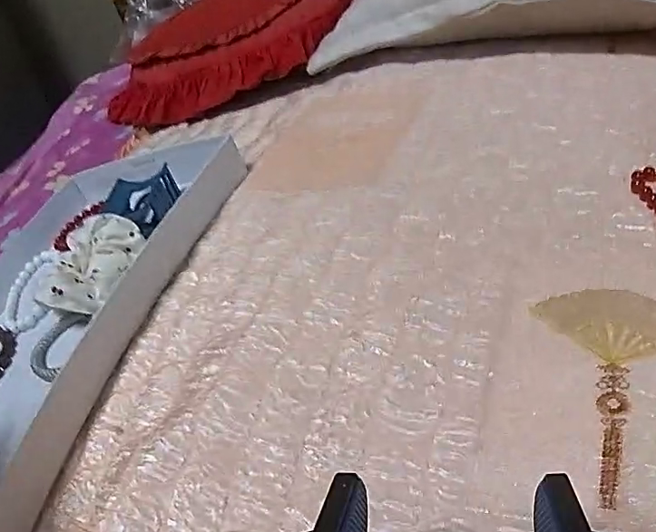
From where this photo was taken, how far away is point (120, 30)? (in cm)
151.2 cm or so.
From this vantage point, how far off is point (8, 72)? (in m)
1.351 m or so.
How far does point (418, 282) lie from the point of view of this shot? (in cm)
Looks like 26.8 cm.
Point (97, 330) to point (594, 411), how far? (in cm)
roughly 25.2 cm
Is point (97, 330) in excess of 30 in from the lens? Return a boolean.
false
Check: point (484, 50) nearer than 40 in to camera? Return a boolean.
true
